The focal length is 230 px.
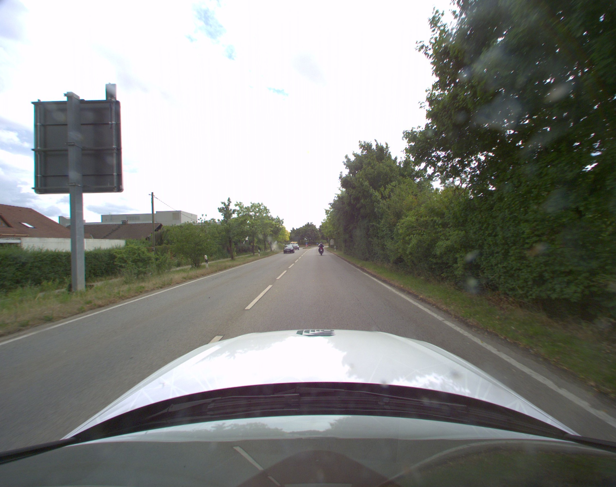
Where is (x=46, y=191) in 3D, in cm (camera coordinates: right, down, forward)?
(-1046, -198, 906)

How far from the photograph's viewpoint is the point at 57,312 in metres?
5.43

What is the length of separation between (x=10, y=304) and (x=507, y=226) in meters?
13.1

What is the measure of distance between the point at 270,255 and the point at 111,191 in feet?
76.4

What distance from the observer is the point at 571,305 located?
4.24 meters

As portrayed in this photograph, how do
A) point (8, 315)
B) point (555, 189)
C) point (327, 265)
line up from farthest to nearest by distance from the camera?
point (327, 265)
point (8, 315)
point (555, 189)

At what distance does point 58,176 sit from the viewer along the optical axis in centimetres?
914

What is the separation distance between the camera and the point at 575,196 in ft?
11.6

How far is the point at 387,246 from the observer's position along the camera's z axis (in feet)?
33.4

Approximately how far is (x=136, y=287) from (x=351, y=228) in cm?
1599

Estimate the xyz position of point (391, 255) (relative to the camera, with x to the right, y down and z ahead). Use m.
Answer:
(3.46, 0.59, 10.07)

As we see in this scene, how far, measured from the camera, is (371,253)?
15926mm

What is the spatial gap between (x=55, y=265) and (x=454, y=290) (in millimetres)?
18003

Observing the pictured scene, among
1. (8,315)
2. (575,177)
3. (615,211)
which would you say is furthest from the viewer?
(8,315)

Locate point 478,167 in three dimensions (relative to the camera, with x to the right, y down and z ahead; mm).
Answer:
(3980, -1772, 5534)

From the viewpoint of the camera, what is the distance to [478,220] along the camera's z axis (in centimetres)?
562

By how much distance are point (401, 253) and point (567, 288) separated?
490 cm

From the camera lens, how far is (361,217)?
17.9 meters

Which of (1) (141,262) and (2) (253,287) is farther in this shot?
(1) (141,262)

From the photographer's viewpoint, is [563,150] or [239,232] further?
[239,232]

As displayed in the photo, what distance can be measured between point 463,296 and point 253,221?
27725mm

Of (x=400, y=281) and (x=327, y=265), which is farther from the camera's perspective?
(x=327, y=265)

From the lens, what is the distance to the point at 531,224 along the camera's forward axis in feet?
14.1
